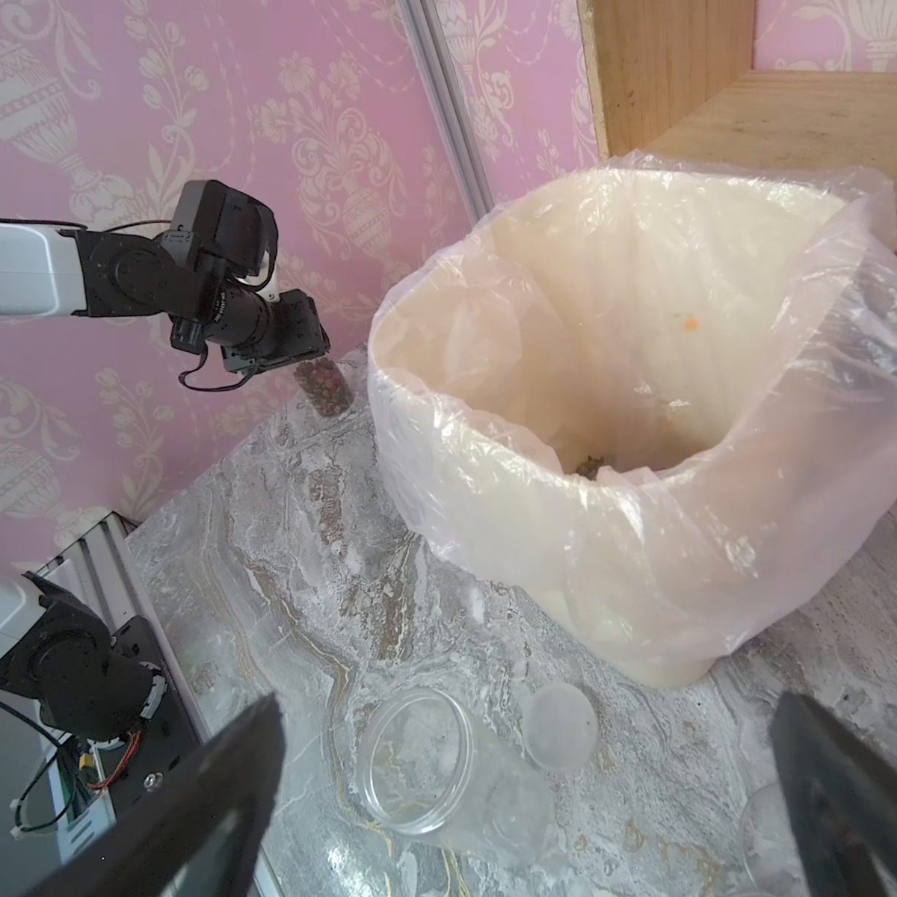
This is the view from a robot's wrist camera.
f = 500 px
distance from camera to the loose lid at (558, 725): 14.7 inches
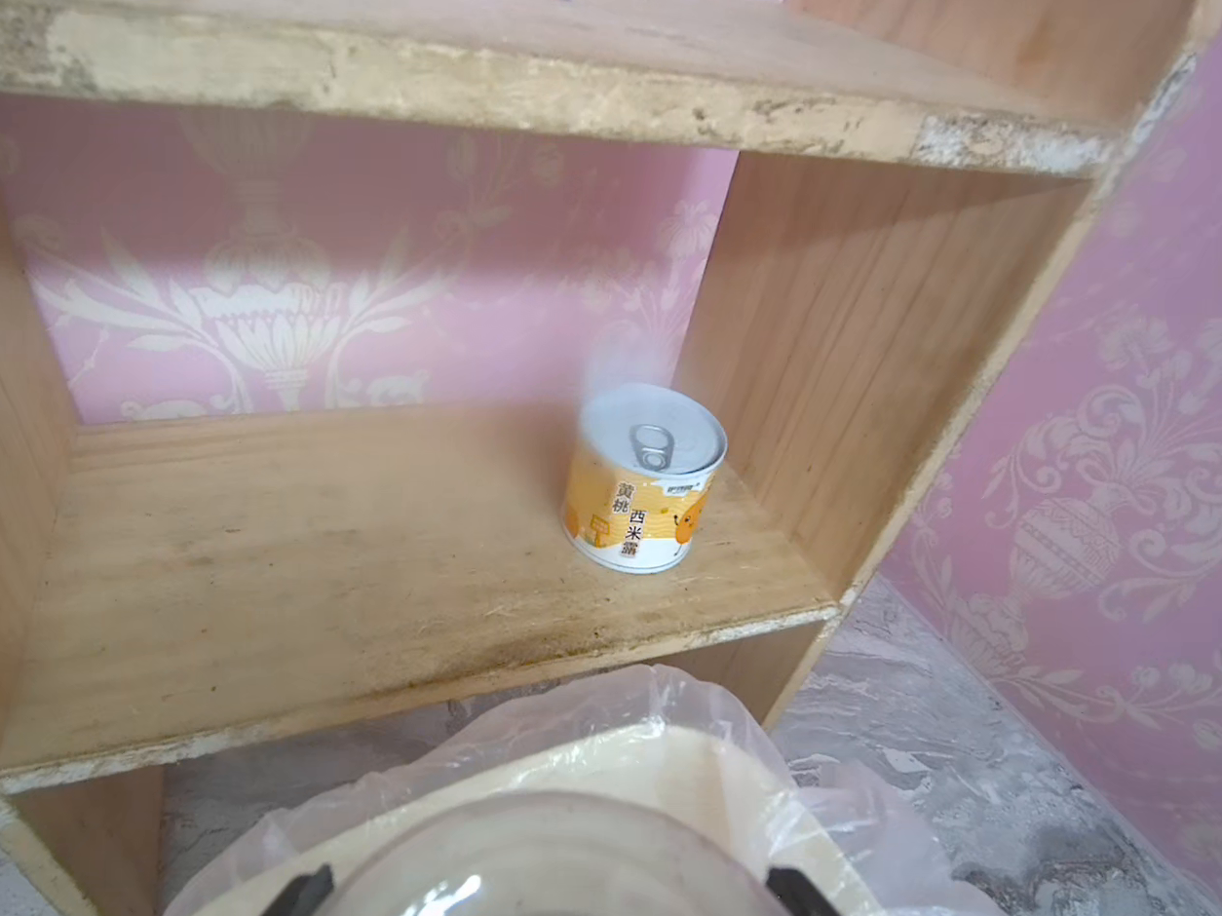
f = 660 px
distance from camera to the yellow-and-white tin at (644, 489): 12.2 inches
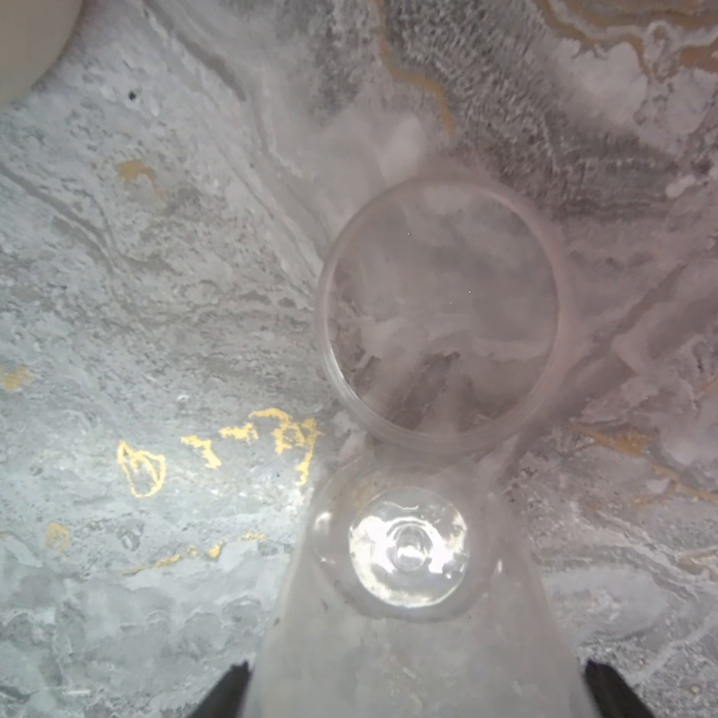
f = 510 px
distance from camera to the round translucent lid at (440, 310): 5.4 inches
